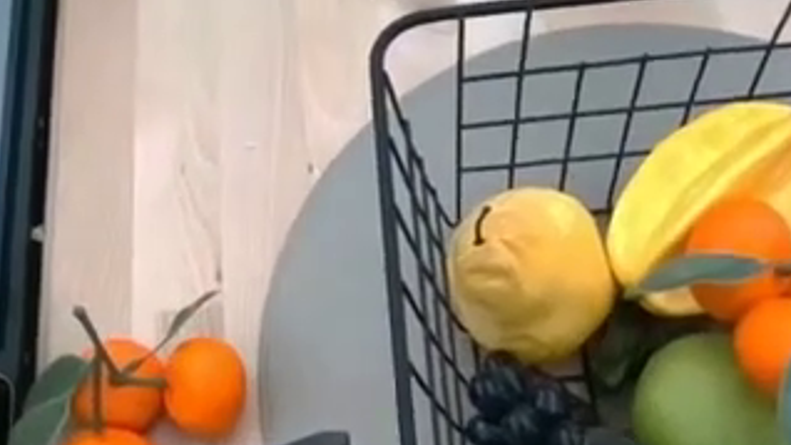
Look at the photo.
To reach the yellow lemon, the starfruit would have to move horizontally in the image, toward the left.
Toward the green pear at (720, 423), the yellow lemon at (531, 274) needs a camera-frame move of 2.5in right, 2.2in down and 1.0in back.
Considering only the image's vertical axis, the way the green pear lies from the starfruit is down.
